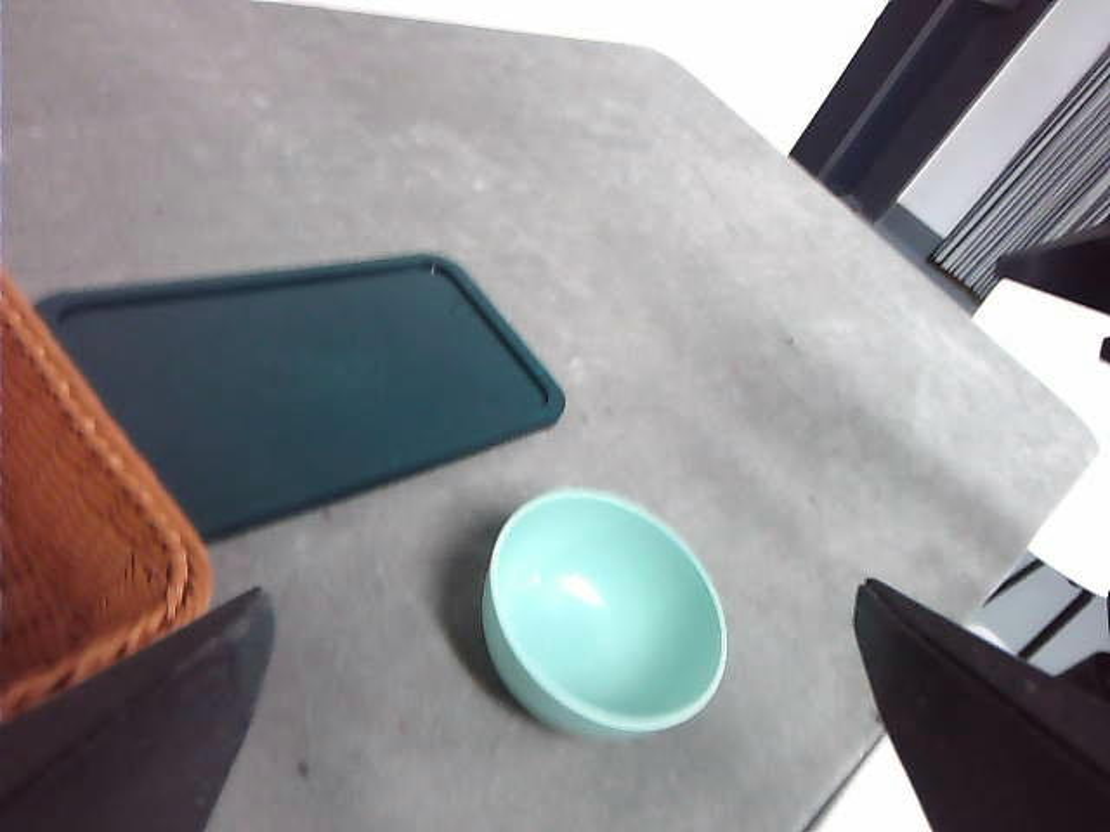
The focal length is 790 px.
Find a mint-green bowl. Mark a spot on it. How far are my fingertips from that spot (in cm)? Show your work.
Where the fingertips would meet: at (574, 606), depth ≈ 12.3 cm
Mint-green bowl: at (606, 611), depth ≈ 41.4 cm
Ahead = object depth - fingertip depth = 41.4 - 12.3 = 29.1 cm
Right of the fingertips ≈ 1.9 cm
Down from the fingertips ≈ 7.3 cm
Total distance = √(ahead² + right² + down²) = √(29.1² + 1.9² + 7.3²) = 30.1 cm
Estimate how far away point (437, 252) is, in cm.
57.2
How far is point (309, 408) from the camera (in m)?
0.425
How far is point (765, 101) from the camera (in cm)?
136.8
